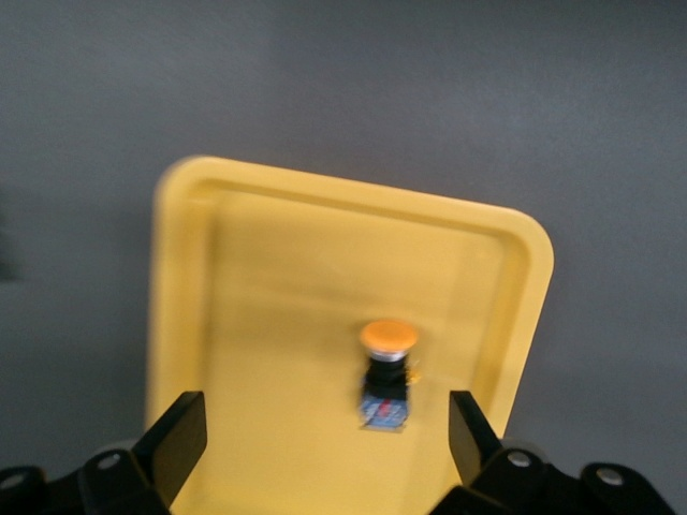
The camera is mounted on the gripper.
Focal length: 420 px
Keeping the yellow button where it is, which way must the yellow tray seen at (275, 262) be moved to reach it, right or left?
right
Quick check: is the yellow button too wide for fingers that open to 3in? Yes or no?
no
